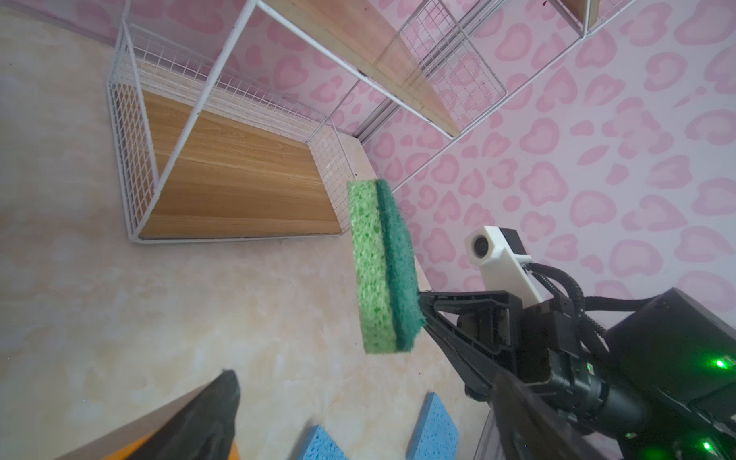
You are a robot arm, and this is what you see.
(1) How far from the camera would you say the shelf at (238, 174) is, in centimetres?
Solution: 37.3 cm
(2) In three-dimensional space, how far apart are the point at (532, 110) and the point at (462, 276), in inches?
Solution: 15.1 in
